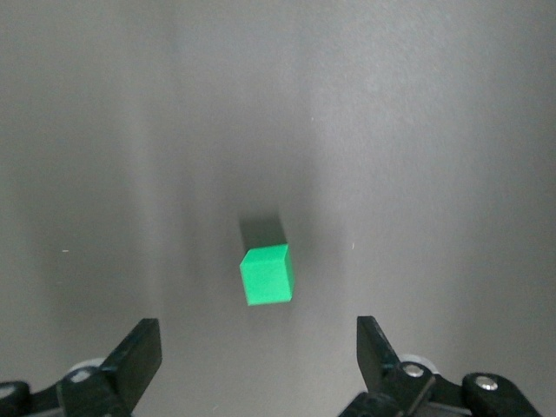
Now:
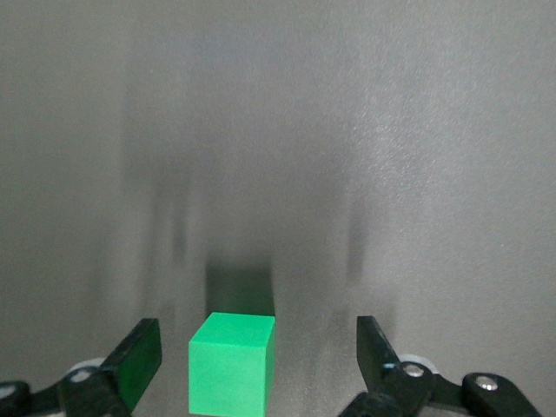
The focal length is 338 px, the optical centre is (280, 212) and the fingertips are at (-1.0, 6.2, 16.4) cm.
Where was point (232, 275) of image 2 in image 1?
[256, 223]
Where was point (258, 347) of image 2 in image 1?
[280, 260]
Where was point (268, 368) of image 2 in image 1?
[289, 271]
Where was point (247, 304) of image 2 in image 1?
[269, 239]
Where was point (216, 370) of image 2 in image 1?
[259, 277]
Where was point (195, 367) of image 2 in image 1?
[246, 278]
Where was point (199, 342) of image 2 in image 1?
[246, 264]
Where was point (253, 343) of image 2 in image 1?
[276, 257]
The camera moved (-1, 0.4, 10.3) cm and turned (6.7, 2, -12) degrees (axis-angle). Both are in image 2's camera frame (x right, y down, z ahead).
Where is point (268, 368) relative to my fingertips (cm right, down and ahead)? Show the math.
Same point in image 1: (289, 271)
Lens distortion: small
Without the rotation = (289, 271) rotated by (-6.7, -2, 12) degrees = (260, 312)
Parallax in y = 312 - 368 = -56 px
Pixels from centre = 312 - 212 = 100 px
Depth = (focal length * move down - pixels from centre * move ahead) / parallax = (338 * 0.4 - 100 * 10.3) / (-56) = (135.2 - 1030) / (-56) = -894.8 / (-56) = 16.0 cm
Right of the camera = (x - centre x) * depth / focal length = (268 - 280) * 16.0 / 338 = -0.6 cm
Down from the camera = (y - centre y) * depth / focal length = (368 - 212) * 16.0 / 338 = 7.4 cm
From the fingertips = (right, down, depth) - fingertips = (-0.6, 7.4, 16.0) - (-1.0, 6.2, 16.4) = (0.4, 1.2, -0.4) cm
Between the fingers? maybe
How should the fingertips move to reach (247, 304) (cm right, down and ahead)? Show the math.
Same point in image 1: (269, 239)
Lens distortion: small
Without the rotation = (269, 239) rotated by (-6.7, -2, 12) degrees = (247, 275)
Parallax in y = 275 - 304 = -29 px
Pixels from centre = 275 - 212 = 63 px
Depth = (focal length * move down - pixels from centre * move ahead) / parallax = (338 * 0.4 - 63 * 10.3) / (-29) = (135.2 - 648.9) / (-29) = -513.7 / (-29) = 17.7 cm
Right of the camera = (x - centre x) * depth / focal length = (247 - 280) * 17.7 / 338 = -1.7 cm
Down from the camera = (y - centre y) * depth / focal length = (304 - 212) * 17.7 / 338 = 4.8 cm
From the fingertips = (right, down, depth) - fingertips = (-1.7, 4.8, 17.7) - (-1.0, 6.2, 16.4) = (-0.7, -1.4, 1.3) cm
Between the fingers? maybe
